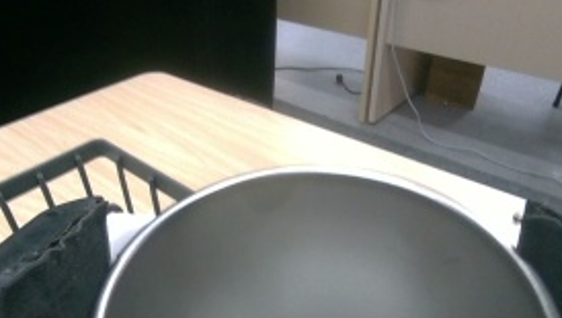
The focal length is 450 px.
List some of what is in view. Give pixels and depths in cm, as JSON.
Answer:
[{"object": "steel cup", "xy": [327, 296], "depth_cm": 10.7}]

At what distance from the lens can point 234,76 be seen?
148.3cm

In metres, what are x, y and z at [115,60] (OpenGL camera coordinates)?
(-0.437, 0.260, -1.177)

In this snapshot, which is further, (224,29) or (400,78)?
(400,78)

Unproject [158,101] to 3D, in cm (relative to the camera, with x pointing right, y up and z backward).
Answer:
(-13.9, 6.5, -50.5)

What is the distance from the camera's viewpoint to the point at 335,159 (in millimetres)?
405

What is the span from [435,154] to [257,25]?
2.654 feet

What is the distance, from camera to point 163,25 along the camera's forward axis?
1.27m

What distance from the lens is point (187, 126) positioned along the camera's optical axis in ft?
1.50

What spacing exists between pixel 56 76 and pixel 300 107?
3.616 ft

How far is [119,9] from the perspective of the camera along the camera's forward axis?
3.747 ft

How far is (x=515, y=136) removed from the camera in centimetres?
178.2

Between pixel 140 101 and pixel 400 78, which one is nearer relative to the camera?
pixel 140 101

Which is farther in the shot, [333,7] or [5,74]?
[333,7]

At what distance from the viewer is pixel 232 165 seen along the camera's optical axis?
39.7cm

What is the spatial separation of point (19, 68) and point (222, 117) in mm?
737

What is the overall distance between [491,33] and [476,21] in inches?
2.33

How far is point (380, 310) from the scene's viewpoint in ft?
0.34
